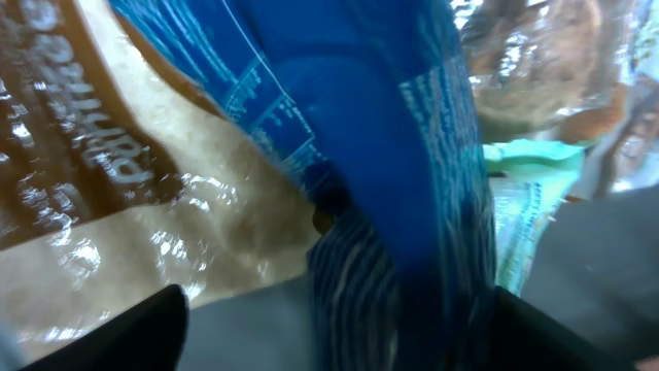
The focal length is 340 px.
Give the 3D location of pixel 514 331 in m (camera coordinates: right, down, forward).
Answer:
(0.042, 0.034, 0.077)

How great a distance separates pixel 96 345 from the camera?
6.2 cm

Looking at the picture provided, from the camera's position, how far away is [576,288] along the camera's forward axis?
15.8 cm

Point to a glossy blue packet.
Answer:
(401, 155)

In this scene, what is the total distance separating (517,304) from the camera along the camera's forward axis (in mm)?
79

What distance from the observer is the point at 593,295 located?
157mm

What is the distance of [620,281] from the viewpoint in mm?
157

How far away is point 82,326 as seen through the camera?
121 mm

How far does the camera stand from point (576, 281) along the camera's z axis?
158 mm

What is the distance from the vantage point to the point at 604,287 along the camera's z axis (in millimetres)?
157
